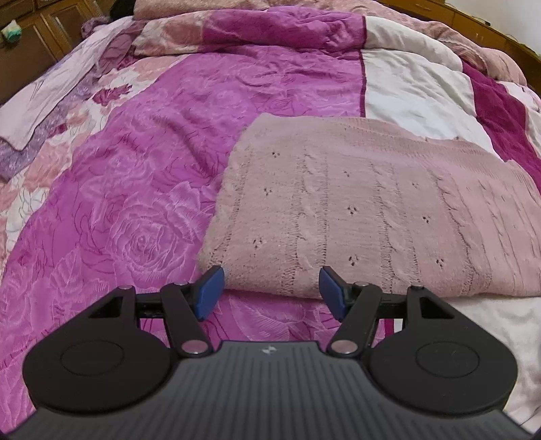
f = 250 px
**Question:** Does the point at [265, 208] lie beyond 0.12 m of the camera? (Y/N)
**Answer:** Y.

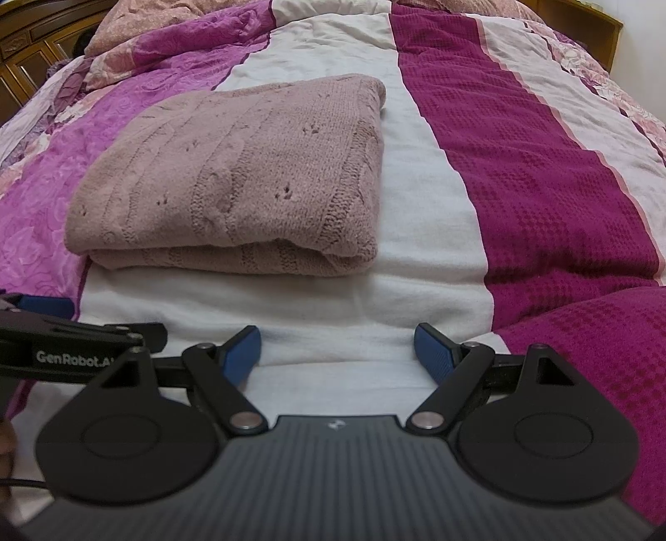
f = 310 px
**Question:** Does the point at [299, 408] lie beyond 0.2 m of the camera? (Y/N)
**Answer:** N.

